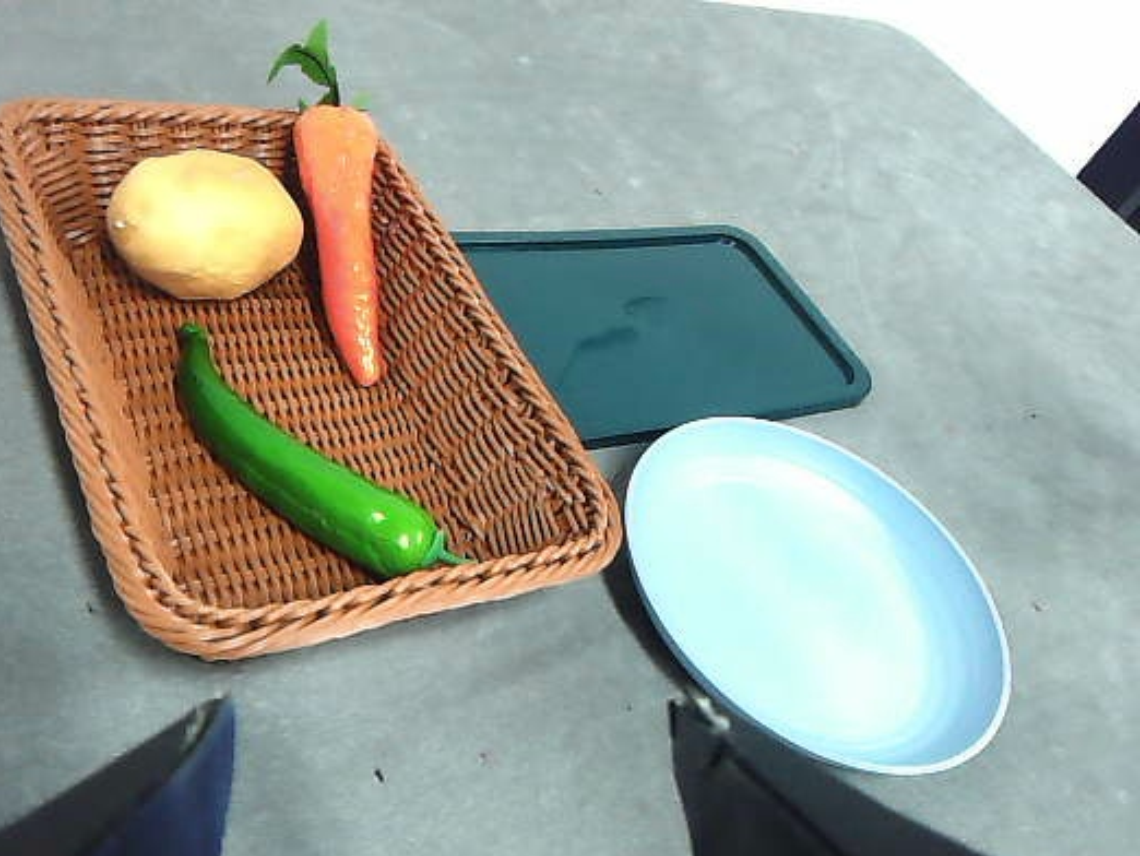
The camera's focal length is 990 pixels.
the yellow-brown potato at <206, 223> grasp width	8.3 cm
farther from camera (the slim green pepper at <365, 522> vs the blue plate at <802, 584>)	the blue plate
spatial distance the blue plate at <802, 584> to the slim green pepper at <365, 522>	23.6 cm
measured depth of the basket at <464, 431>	43.7 cm
